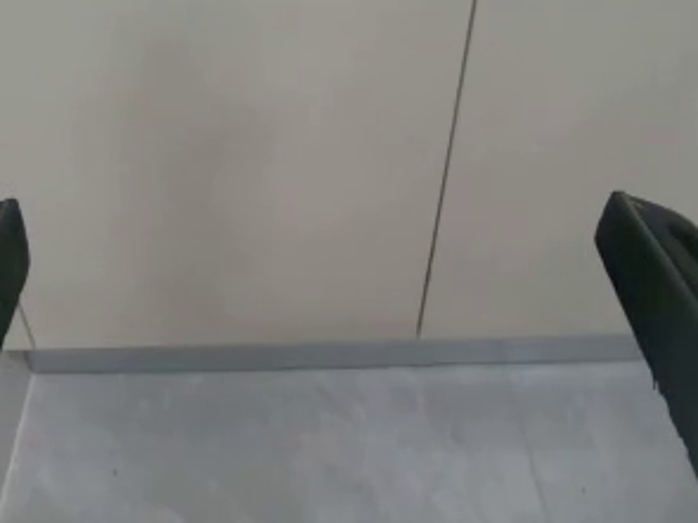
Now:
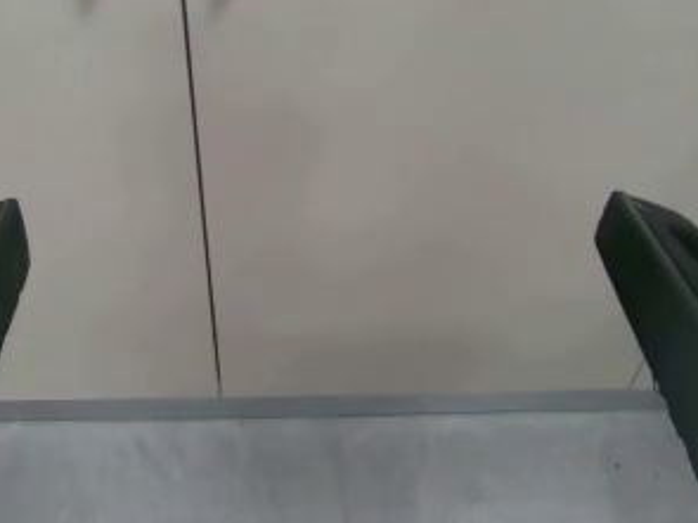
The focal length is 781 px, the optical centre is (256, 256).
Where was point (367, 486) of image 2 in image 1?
[544, 413]
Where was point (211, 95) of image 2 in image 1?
[486, 35]
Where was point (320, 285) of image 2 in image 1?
[535, 217]
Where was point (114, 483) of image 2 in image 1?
[308, 416]
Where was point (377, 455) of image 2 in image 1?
[547, 386]
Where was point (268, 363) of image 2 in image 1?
[469, 295]
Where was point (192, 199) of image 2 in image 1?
[443, 135]
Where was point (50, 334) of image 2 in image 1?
[279, 269]
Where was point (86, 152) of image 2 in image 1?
[361, 89]
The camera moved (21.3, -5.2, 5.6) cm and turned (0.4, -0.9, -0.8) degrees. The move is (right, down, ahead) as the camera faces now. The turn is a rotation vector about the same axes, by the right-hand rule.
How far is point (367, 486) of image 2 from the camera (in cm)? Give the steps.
Match in image 1: (544, 413)
Lens distortion: small
Without the rotation = (544, 413) rotated by (-0.4, 0.9, 0.8) degrees = (556, 424)
Disparity in x = 556 - 367 = 189 px
Pixels from centre = 556 - 256 = 300 px
Depth = (focal length * move right - pixels from centre * move ahead) / disparity = (781 * 21.3 - 300 * 5.6) / 189 = (16635.3 - 1680) / 189 = 14955.3 / 189 = 79.1 cm
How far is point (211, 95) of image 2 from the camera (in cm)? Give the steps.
Match in image 1: (486, 35)
Lens distortion: small
Without the rotation = (486, 35) rotated by (-0.4, 0.9, 0.8) degrees = (502, 43)
Disparity in x = 502 - 211 = 291 px
Pixels from centre = 502 - 256 = 246 px
Depth = (focal length * move right - pixels from centre * move ahead) / disparity = (781 * 21.3 - 246 * 5.6) / 291 = (16635.3 - 1377.6) / 291 = 15257.7 / 291 = 52.4 cm
